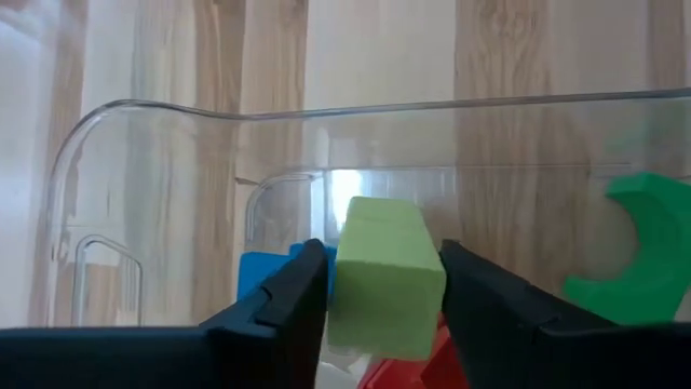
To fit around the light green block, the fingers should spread 1.1 inches.
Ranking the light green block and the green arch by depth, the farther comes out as the green arch.
